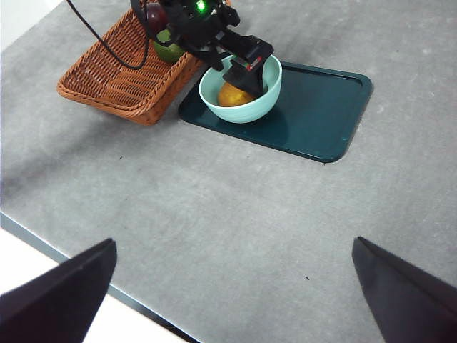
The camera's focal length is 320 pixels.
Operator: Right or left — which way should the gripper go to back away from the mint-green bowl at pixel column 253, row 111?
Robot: Left
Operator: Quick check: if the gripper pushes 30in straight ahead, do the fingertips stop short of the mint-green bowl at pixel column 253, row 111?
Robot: No
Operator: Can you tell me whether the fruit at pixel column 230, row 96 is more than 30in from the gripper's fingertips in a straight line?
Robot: No
